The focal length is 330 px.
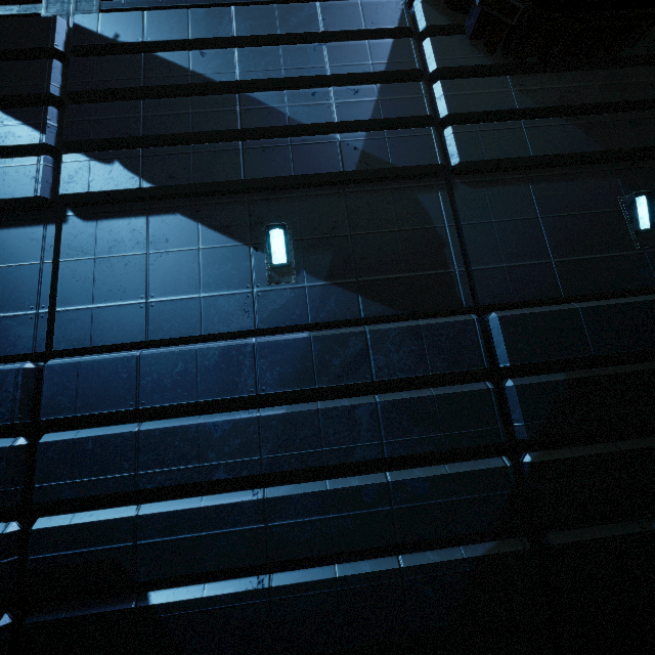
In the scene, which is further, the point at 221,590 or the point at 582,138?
the point at 582,138

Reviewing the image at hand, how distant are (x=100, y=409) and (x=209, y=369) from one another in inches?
54.7

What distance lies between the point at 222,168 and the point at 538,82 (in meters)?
5.46

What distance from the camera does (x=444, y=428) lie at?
415 cm

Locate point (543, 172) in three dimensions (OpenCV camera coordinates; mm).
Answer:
(3537, -2534, 5352)

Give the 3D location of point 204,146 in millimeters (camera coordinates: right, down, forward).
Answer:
(-1895, -2775, 5031)

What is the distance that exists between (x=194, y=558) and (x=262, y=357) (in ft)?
7.86

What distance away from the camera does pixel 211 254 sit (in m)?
4.84

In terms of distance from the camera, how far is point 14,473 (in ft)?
12.8

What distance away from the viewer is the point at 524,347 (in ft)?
14.5

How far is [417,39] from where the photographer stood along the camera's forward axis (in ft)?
19.6

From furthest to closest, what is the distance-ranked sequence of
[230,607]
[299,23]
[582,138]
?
[299,23], [582,138], [230,607]

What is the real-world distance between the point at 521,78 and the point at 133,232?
6.80m

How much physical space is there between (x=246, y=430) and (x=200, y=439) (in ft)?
1.86

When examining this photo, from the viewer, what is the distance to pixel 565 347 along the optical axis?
14.6ft

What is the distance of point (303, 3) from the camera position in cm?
579

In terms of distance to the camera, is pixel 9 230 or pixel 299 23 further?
pixel 299 23

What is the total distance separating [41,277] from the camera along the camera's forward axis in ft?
15.4

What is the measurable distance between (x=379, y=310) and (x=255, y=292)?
181 cm

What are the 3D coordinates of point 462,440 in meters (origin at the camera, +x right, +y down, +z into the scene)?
(1.69, 1.42, 4.12)

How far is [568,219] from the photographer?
516 cm

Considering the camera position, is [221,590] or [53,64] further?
[53,64]

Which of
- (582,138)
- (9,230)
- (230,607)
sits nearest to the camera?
(230,607)
